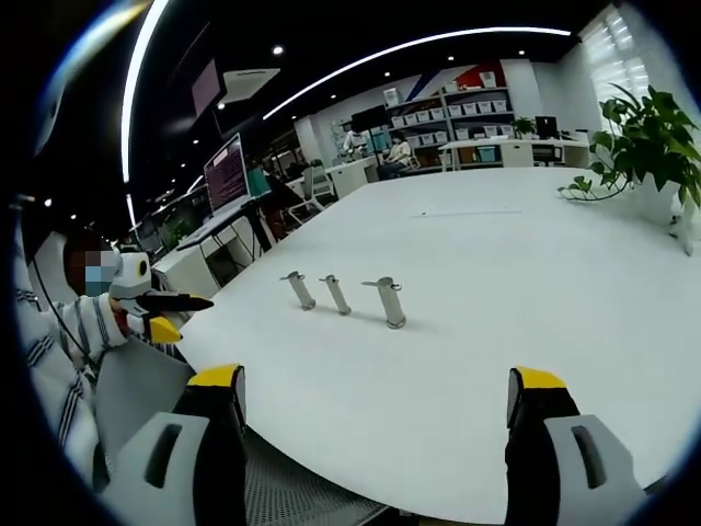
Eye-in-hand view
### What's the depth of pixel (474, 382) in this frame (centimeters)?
Approximately 18.3 cm

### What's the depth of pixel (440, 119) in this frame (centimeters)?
Approximately 416.1 cm

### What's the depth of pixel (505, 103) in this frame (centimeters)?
Approximately 321.0 cm

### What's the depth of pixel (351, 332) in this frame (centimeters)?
Approximately 29.9 cm

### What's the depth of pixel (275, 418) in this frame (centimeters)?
Approximately 20.4 cm

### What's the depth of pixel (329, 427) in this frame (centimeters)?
Approximately 18.5 cm

